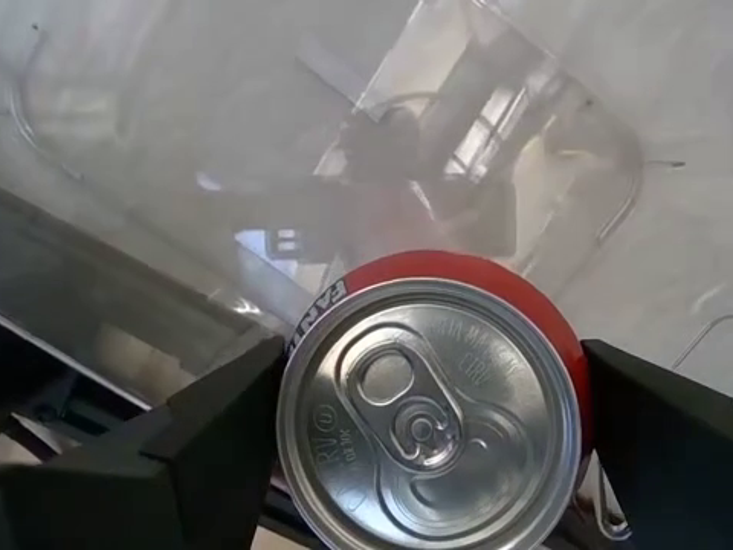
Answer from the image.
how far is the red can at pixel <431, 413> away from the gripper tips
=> Estimated at 0.7 in.
